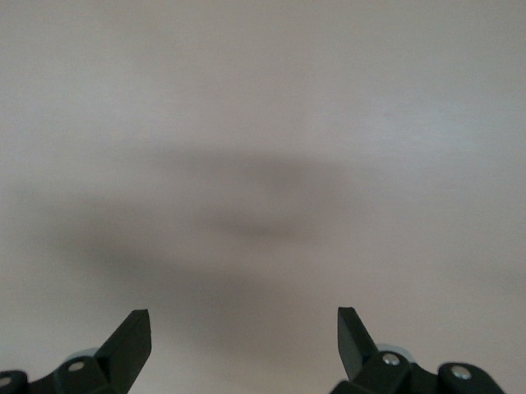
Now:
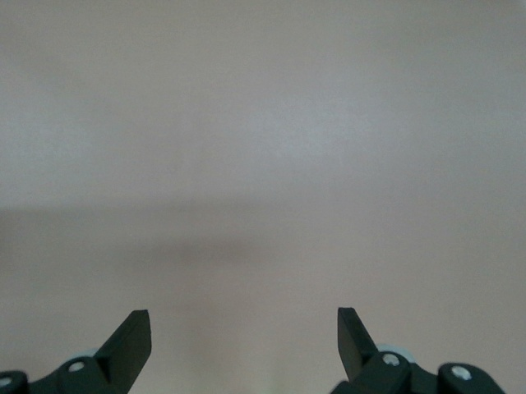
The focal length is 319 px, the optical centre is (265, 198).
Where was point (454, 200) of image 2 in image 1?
out of view
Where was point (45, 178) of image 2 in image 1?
[114, 175]
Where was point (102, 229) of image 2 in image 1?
[173, 256]
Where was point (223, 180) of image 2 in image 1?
[358, 223]
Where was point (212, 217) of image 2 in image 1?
[330, 275]
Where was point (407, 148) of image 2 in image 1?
out of view
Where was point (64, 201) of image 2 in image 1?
[132, 209]
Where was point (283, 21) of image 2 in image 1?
out of view
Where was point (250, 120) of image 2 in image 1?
[426, 133]
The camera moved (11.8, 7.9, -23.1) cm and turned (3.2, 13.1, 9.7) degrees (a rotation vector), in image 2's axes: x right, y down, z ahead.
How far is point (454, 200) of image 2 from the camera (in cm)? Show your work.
Match in image 1: out of view, so can't triangulate
Estimated depth ~ 66.2 cm
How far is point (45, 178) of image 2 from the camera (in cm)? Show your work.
Match in image 1: (114, 175)
Lens distortion: small
With the camera's turn undone = (114, 175) rotated by (-3.2, -13.1, -9.7) degrees = (12, 227)
Parallax in y = 227 - 178 = 49 px
Pixels from centre = 227 - 198 = 29 px
Depth = (focal length * move down - pixels from centre * move ahead) / parallax = (319 * 7.9 - 29 * (-23.1)) / 49 = (2520.1 - (-669.9)) / 49 = 3190 / 49 = 65.1 cm
